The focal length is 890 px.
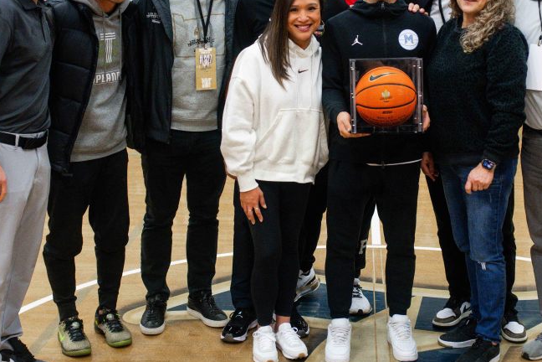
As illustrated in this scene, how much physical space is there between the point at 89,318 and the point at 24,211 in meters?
1.02

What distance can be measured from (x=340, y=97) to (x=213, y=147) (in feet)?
2.20

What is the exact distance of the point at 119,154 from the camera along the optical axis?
12.6 feet

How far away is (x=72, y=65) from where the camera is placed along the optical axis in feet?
11.8

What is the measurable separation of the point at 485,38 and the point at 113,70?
1539 mm

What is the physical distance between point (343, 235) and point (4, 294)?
1.34m

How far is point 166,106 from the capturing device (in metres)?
3.83

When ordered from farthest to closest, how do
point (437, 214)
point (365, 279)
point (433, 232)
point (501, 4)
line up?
point (433, 232), point (365, 279), point (437, 214), point (501, 4)

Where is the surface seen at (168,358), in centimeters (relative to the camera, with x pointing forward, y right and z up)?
(390, -43, -75)

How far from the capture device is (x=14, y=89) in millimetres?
3376

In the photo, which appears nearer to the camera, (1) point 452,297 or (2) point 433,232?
(1) point 452,297

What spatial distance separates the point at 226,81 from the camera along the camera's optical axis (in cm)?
394

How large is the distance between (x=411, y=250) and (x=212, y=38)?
127 cm

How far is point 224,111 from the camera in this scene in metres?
3.71

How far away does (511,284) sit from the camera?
13.1ft

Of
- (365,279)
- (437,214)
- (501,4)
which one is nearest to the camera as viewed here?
(501,4)

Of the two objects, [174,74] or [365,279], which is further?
[365,279]

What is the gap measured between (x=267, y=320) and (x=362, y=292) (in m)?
0.82

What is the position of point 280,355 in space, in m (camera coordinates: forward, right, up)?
(3.88, 0.04, -0.75)

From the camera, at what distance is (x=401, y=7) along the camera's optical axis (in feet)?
11.7

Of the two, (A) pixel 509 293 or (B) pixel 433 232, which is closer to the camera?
(A) pixel 509 293

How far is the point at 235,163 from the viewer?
3.65 metres

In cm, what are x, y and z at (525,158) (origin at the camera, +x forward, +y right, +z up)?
(362, 106, 9)
